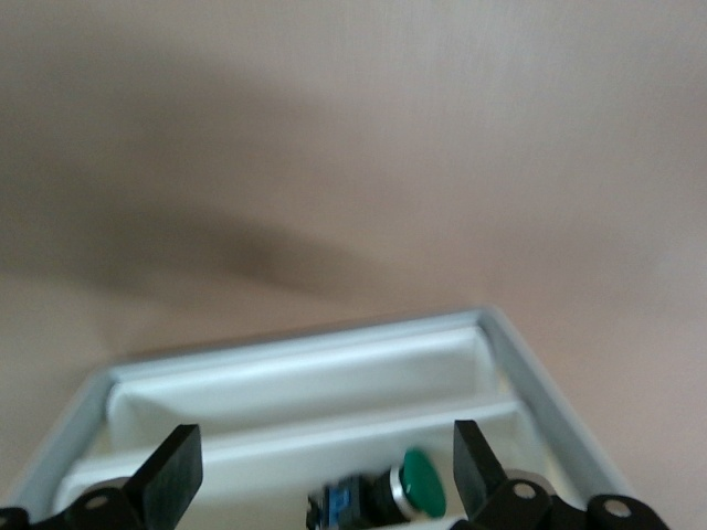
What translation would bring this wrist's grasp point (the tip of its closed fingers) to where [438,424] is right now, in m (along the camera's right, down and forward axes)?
(0.055, 0.023, 0.070)

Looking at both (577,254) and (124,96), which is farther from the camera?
(577,254)

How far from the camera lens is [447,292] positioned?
0.302m

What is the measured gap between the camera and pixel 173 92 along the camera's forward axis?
0.228 metres

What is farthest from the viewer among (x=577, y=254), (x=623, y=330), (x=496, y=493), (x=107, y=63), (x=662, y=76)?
(x=623, y=330)

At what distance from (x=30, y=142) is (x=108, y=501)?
219 mm

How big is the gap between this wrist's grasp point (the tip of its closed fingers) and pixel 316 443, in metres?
0.077

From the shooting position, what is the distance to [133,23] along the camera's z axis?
0.695 ft

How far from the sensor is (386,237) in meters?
0.279

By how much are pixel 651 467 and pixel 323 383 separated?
0.355m

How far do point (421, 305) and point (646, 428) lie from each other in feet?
0.876

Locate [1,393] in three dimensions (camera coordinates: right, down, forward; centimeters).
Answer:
(-26.4, 9.2, 31.6)

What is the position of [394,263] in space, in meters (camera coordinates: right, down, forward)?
(0.025, -0.004, 0.288)

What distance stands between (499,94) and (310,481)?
0.826ft

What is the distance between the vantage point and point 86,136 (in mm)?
235

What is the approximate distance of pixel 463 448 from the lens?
133 millimetres

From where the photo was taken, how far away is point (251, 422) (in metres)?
0.316

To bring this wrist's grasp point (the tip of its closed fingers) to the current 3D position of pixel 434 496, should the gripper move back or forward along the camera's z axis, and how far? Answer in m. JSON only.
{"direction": "forward", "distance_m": 0.067}

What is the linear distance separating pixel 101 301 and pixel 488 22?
0.958 ft

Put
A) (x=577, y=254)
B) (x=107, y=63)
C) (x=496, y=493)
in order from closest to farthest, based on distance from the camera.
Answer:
1. (x=496, y=493)
2. (x=107, y=63)
3. (x=577, y=254)

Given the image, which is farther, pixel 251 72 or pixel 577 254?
pixel 577 254

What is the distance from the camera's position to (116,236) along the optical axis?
26.4cm

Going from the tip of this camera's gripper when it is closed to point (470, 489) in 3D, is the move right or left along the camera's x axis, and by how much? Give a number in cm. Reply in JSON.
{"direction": "right", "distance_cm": 4.4}

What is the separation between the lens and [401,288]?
0.977ft

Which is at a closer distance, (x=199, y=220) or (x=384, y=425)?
(x=384, y=425)

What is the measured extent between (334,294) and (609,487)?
0.185 metres

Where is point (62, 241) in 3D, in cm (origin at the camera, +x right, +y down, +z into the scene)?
(-18.3, -1.8, 26.3)
